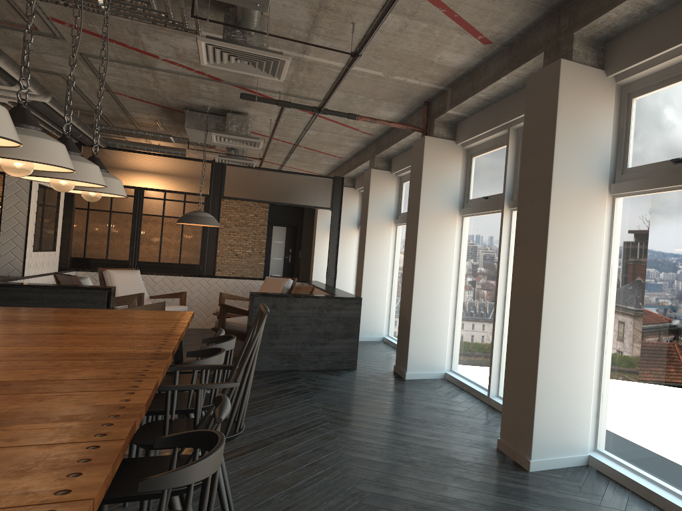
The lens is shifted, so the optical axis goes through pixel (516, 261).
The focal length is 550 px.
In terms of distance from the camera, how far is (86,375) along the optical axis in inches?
79.1

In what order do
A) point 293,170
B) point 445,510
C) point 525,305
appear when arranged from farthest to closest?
point 293,170
point 525,305
point 445,510

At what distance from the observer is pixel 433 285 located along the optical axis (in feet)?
20.2

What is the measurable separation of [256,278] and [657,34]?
25.5 feet

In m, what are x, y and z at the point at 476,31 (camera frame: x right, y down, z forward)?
(-0.32, -1.78, 4.29)

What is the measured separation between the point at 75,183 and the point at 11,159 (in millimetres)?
1014

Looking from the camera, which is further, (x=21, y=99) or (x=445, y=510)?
(x=445, y=510)

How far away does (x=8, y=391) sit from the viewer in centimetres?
174

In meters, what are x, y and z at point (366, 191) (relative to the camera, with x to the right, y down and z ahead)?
(-2.37, -1.09, 8.74)

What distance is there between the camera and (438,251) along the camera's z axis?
6.17 metres

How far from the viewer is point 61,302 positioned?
5.12 m

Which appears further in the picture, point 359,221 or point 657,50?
point 359,221

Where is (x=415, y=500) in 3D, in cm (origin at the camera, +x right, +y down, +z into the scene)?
(-54, 129, 300)

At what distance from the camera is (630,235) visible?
12.1 ft

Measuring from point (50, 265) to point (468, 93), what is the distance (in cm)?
568

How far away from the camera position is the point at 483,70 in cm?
499

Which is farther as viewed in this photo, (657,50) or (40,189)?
(40,189)

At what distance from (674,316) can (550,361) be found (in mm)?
849

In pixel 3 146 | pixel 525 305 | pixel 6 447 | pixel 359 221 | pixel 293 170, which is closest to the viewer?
pixel 6 447

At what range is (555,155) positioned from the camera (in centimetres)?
358

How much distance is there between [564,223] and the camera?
3.63 m

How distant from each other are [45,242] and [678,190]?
7.27 m

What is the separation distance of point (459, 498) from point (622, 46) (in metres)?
2.95
